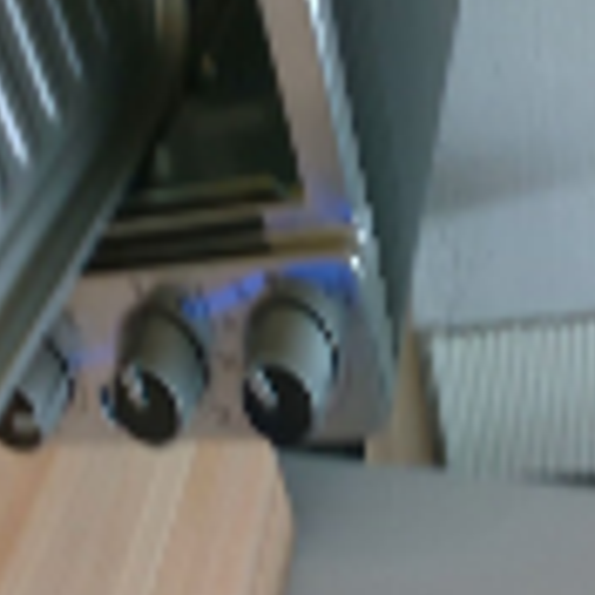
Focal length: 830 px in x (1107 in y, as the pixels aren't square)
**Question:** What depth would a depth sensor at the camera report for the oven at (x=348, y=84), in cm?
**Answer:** 31.3 cm

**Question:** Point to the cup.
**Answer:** not found

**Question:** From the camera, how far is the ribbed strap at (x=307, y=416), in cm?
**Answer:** not in the image

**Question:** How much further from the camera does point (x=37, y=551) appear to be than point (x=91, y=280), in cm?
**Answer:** 10.1 cm

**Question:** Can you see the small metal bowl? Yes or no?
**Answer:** no

